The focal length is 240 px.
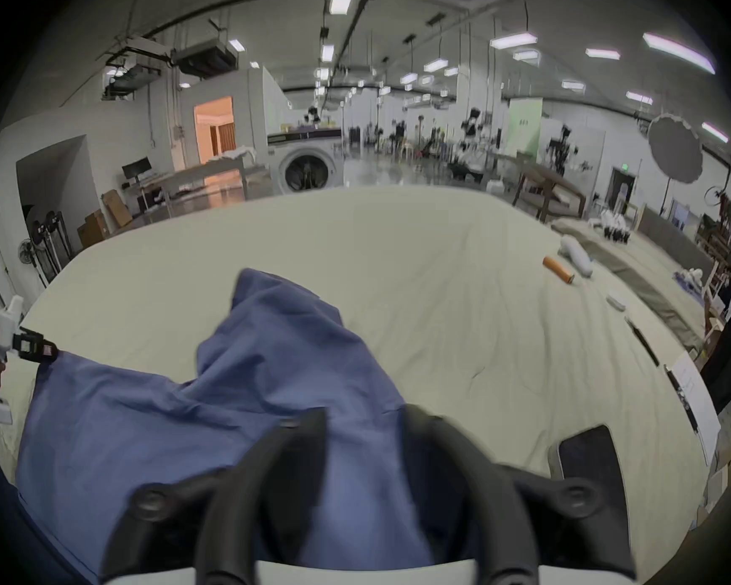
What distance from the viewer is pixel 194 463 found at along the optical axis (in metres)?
0.096

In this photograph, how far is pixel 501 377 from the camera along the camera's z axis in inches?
8.06

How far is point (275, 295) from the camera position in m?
0.211

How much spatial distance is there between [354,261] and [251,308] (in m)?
0.206

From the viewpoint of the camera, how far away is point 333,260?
38.2 centimetres

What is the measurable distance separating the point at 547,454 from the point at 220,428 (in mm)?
258

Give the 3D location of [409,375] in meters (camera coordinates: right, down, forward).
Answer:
(0.041, 0.077, 0.213)

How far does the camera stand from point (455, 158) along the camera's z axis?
4213 mm

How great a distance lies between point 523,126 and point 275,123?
21.376ft

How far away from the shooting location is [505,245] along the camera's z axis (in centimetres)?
44.5

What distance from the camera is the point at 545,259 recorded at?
396 mm

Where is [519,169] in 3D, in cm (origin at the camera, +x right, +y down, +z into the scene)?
(353.6, -289.8, 434.9)

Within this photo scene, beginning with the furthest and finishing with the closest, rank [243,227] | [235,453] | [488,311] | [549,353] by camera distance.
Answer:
[243,227], [488,311], [549,353], [235,453]

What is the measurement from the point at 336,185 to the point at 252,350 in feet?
6.313

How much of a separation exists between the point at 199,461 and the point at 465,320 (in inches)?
11.39

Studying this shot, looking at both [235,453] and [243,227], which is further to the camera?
[243,227]

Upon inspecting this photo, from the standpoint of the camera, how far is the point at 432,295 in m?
0.308

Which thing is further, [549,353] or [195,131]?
[195,131]

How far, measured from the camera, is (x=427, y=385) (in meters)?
0.204

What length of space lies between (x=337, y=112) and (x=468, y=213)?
7586 millimetres

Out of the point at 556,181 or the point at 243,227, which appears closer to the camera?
the point at 243,227

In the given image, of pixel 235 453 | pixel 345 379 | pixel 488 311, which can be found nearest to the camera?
pixel 235 453

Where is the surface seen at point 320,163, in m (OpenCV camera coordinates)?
(-0.371, -1.068, 1.779)
